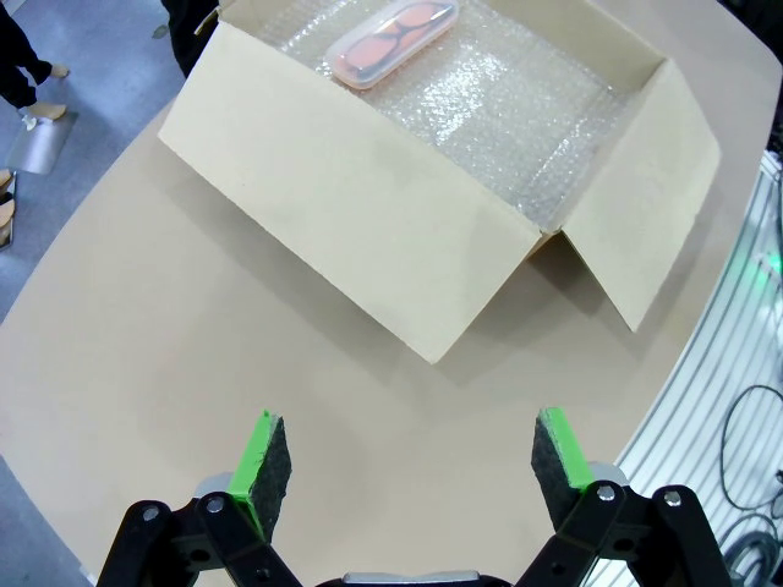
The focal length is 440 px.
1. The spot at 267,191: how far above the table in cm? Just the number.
5.9
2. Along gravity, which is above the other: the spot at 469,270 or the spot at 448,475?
spot at 469,270
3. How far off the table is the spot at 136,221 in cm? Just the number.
0.0
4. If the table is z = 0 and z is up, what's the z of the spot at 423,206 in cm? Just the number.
8.7
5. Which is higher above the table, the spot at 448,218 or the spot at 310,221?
spot at 448,218
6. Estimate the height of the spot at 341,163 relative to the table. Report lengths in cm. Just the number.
8.2
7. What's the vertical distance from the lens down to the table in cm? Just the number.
38.3
